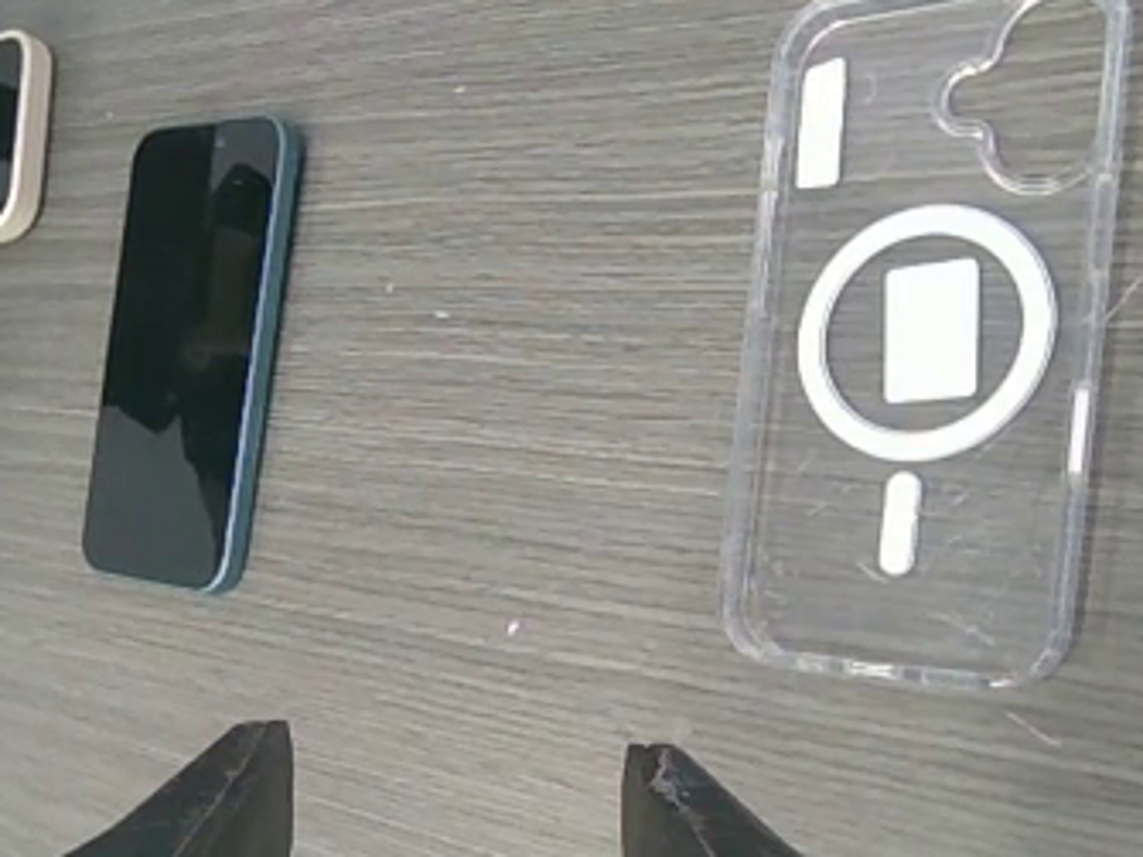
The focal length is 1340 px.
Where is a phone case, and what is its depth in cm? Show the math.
Position in the image: (929, 285)
Edges: (756, 293), (1099, 329)
Size in the image = sqrt((1099 - 756)**2 + (329 - 293)**2) = 345 px
True size ~ 7.6 cm
Distance = focal length * true size / size in the image = 1340 * 7.6 / 345 = 29.5 cm
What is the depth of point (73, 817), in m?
0.44
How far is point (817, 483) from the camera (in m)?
0.30
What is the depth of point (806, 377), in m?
0.31
